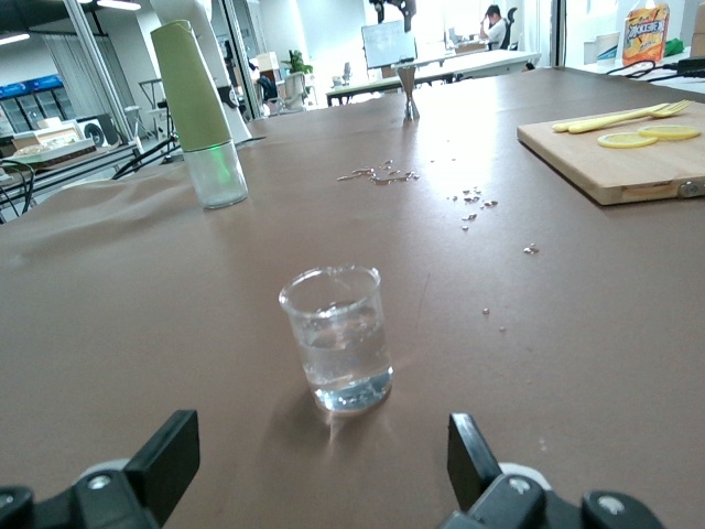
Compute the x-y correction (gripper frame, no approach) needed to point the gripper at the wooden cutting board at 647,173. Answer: 10.9 in right, 4.6 in up
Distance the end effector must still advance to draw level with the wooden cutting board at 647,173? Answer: 9.0 in
